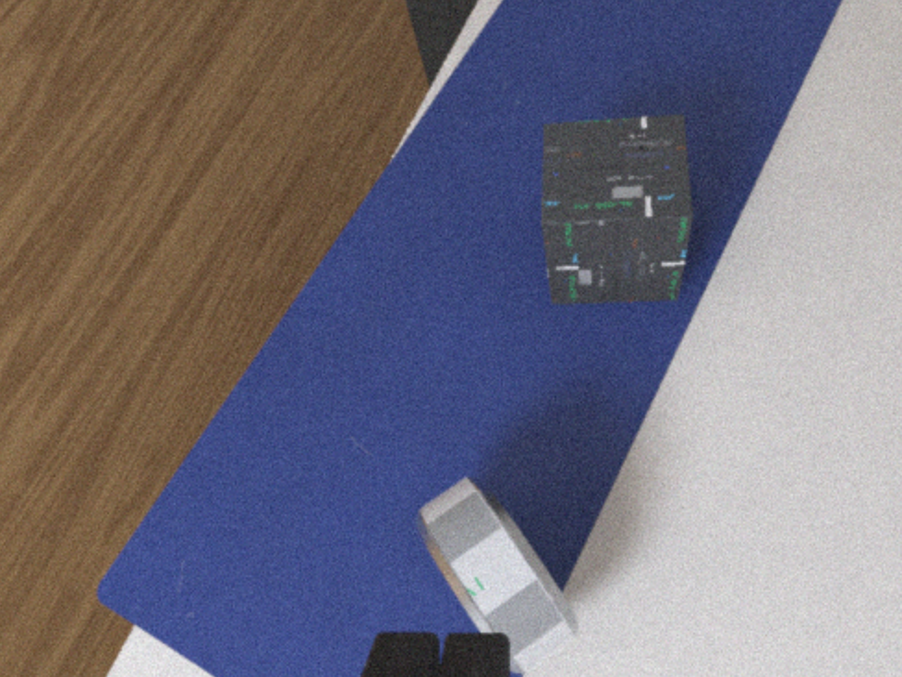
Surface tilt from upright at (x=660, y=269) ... 0 deg
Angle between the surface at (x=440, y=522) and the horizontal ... 32 deg
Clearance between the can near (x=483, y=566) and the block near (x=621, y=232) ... 12.5 centimeters
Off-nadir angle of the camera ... 30 deg
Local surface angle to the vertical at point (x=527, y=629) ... 40 deg
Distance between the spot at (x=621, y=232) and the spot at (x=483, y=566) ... 17.9 centimeters
